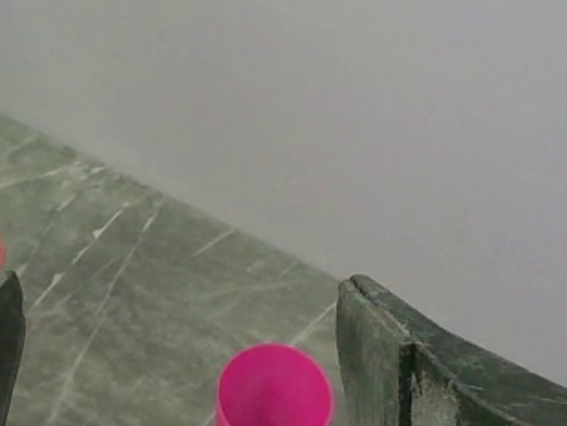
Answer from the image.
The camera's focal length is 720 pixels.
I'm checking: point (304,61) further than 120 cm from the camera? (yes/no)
no

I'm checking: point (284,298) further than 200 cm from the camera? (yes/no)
no

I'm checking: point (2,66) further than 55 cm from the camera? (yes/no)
yes

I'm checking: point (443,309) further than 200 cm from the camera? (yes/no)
no

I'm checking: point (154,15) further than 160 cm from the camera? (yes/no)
no

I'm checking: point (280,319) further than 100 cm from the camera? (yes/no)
no

